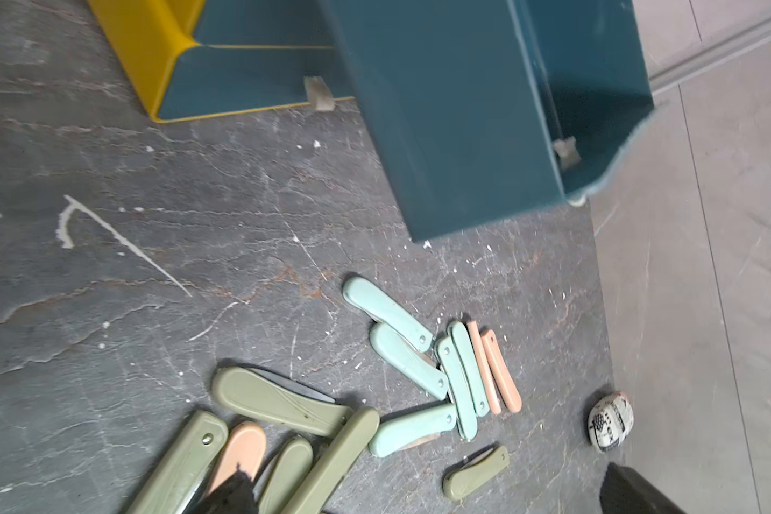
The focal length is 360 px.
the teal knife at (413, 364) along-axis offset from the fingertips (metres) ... 0.192
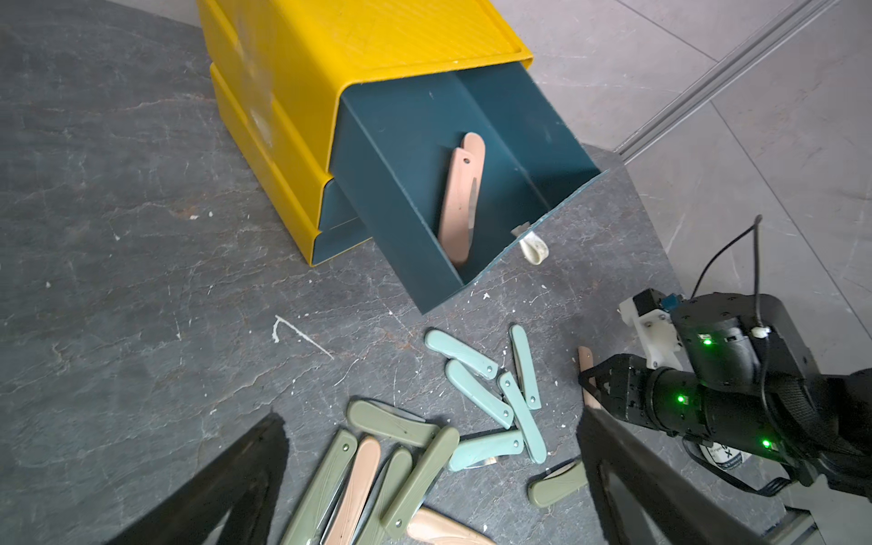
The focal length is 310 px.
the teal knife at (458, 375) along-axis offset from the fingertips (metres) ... 0.192
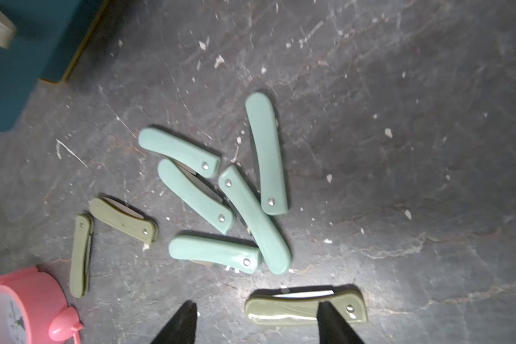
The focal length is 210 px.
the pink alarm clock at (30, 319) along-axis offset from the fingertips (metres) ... 0.099
